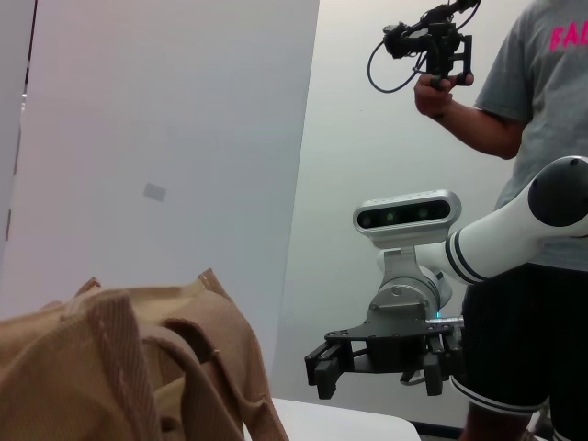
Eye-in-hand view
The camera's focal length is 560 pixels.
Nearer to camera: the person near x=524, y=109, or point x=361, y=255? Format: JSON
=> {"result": "person near x=524, y=109"}
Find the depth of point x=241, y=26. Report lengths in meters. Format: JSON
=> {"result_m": 0.841}
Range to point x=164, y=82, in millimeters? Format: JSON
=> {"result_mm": 846}
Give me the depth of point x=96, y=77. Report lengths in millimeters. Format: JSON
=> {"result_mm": 843}
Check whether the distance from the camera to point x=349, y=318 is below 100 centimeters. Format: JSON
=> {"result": false}
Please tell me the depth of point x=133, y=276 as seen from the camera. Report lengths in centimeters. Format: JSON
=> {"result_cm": 88.6}
